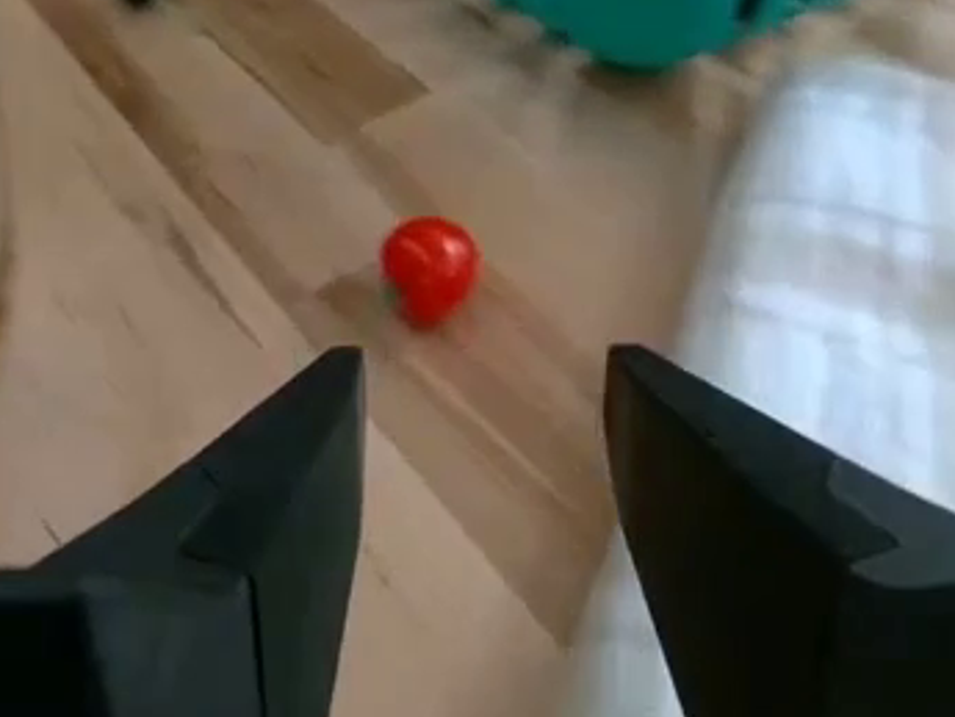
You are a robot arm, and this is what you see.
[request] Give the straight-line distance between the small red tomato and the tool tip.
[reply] Roughly 4.4 in
